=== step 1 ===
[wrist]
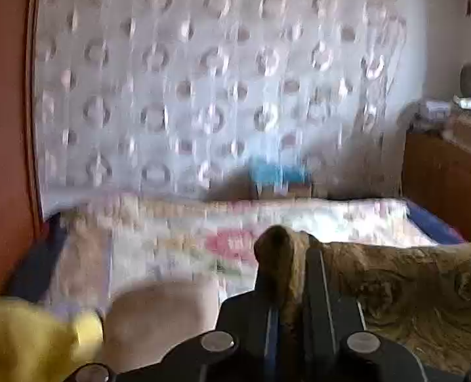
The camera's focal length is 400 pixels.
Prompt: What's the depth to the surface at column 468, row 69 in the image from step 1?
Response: 2.19 meters

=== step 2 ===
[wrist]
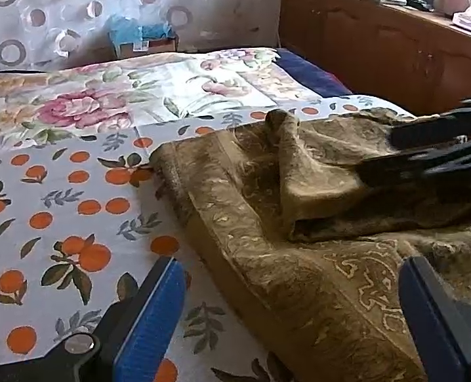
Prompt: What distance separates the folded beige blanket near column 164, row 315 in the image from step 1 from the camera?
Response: 0.46 meters

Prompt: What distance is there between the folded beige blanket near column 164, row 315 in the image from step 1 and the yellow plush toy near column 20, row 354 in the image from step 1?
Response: 0.21 meters

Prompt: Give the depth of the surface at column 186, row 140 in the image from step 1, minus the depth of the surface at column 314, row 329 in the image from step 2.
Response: 1.97 meters

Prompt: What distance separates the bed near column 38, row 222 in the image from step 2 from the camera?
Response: 0.29 meters

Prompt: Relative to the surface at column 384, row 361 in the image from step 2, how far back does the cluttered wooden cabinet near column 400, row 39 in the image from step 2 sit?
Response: 1.36 meters

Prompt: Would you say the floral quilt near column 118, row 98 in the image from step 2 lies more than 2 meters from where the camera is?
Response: no

